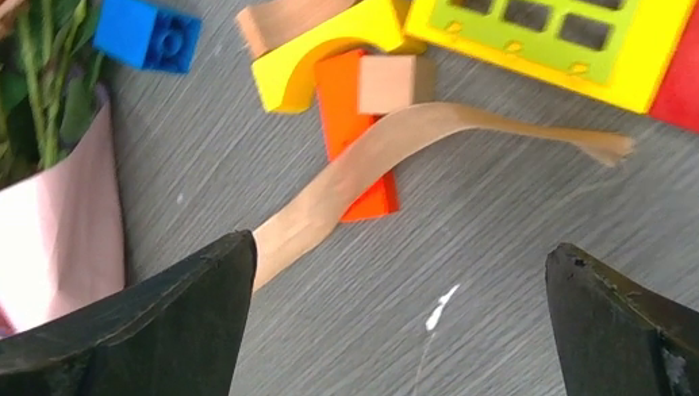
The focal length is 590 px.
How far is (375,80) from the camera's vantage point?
246 mm

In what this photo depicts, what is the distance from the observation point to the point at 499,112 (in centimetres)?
24.5

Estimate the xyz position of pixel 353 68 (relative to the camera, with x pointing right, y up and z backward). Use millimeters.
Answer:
(2, 58, -262)

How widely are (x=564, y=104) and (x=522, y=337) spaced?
10.2cm

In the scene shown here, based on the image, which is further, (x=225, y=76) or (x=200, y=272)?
(x=225, y=76)

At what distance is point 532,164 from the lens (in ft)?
0.789

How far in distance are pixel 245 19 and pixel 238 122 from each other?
60 mm

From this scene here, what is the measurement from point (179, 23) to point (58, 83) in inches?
3.05

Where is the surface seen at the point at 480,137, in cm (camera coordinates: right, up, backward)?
(5.8, 2.7, -25.1)

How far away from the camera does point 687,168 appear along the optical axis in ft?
0.691

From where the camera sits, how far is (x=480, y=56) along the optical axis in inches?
8.43

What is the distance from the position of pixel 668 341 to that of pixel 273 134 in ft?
0.816

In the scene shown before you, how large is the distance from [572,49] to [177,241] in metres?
0.245

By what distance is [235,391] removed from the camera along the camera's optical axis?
0.338 m

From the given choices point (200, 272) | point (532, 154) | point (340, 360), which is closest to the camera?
point (200, 272)

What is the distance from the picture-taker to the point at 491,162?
249 millimetres

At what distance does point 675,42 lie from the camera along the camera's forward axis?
181mm

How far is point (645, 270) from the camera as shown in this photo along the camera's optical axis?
22.2cm

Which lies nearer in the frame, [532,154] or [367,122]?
[532,154]

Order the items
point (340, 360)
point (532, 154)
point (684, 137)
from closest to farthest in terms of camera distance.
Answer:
point (684, 137), point (532, 154), point (340, 360)

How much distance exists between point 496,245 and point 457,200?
0.086 feet

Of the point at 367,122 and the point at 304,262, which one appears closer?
the point at 367,122

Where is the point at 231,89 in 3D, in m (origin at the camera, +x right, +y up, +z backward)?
(-0.062, 0.058, -0.318)
